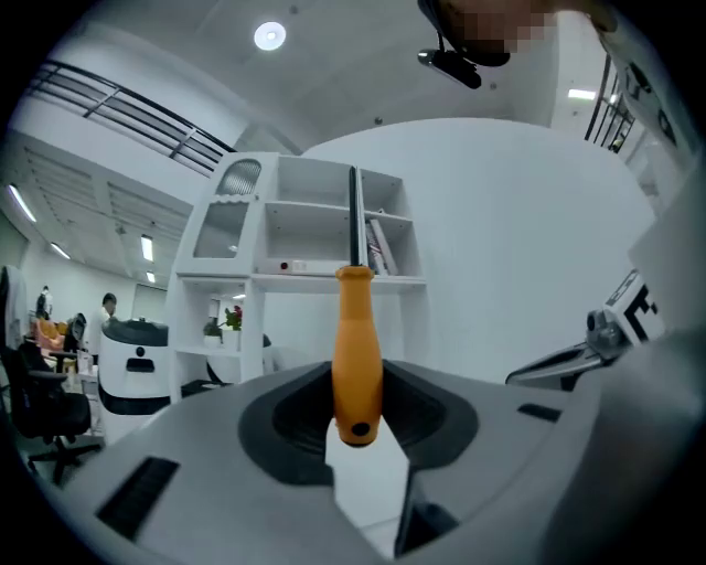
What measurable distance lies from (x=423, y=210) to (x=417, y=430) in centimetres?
118.1

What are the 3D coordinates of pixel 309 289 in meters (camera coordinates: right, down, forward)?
(-0.191, 0.026, 0.693)

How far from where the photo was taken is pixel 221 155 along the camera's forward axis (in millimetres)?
1807

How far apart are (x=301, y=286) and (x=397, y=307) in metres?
0.605

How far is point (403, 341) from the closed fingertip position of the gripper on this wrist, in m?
0.823

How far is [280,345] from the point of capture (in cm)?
140.3

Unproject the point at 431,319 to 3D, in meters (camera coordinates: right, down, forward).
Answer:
(0.331, 0.154, 0.668)

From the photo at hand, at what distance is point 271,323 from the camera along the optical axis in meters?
1.493

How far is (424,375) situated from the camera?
0.261 feet

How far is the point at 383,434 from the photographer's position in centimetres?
40.2

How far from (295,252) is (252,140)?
13.118 feet

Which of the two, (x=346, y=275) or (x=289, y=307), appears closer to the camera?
(x=346, y=275)

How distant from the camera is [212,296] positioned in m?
0.600

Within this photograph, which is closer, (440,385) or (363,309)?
(440,385)

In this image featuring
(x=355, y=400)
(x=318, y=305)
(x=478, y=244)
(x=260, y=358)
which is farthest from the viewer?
(x=318, y=305)

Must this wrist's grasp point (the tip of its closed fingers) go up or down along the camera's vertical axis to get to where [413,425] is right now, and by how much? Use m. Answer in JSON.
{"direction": "down", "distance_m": 0.021}

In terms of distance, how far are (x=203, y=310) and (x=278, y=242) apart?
475 mm

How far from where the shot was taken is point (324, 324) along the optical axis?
1.238 metres

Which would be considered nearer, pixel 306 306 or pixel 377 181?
pixel 377 181

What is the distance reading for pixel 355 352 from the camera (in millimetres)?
93

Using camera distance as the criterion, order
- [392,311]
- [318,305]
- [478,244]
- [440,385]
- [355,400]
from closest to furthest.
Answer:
[440,385] < [355,400] < [478,244] < [392,311] < [318,305]

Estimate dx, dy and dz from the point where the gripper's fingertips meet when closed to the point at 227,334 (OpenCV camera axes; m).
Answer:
(-0.443, 0.124, 0.369)

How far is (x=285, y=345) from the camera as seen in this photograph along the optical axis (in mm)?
1379

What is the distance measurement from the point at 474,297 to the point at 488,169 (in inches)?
30.03

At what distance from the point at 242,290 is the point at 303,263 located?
256 millimetres

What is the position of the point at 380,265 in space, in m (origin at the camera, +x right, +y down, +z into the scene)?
(0.107, -0.076, 0.688)

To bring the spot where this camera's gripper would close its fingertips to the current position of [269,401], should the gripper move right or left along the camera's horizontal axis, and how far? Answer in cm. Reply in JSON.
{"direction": "left", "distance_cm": 4.3}
